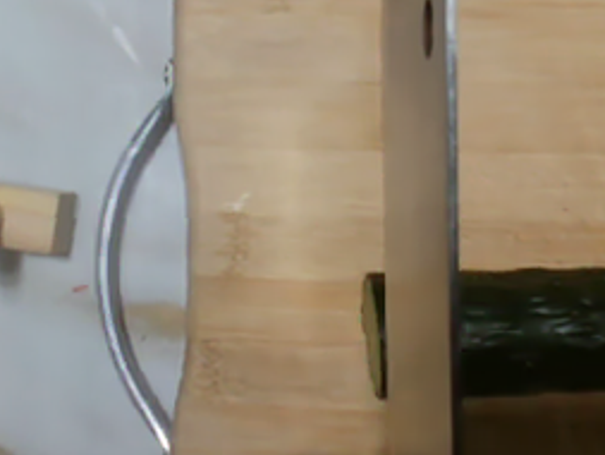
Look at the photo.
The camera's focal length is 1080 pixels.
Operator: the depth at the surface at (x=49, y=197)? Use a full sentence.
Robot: From the viewpoint of this photo, the surface at (x=49, y=197) is 33 centimeters away.
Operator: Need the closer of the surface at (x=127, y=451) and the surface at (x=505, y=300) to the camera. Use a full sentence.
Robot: When the surface at (x=127, y=451) and the surface at (x=505, y=300) are compared by distance to the camera, the closer is the surface at (x=505, y=300).
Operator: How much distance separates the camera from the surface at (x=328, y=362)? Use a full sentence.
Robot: In this image, the depth of the surface at (x=328, y=362) is roughly 33 centimeters.
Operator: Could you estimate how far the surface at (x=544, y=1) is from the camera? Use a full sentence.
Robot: The distance between the lens and the surface at (x=544, y=1) is 33 centimeters.
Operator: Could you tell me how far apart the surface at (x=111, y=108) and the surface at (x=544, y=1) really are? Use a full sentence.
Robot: Measured point to point, the surface at (x=111, y=108) and the surface at (x=544, y=1) are 14 centimeters apart.
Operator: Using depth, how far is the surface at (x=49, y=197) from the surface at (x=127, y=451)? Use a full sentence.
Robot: Measured in 3D, the distance from the surface at (x=49, y=197) to the surface at (x=127, y=451) is 9 centimeters.
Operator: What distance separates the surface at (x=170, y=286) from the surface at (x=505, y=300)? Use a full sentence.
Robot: The direct distance between the surface at (x=170, y=286) and the surface at (x=505, y=300) works out to 11 centimeters.
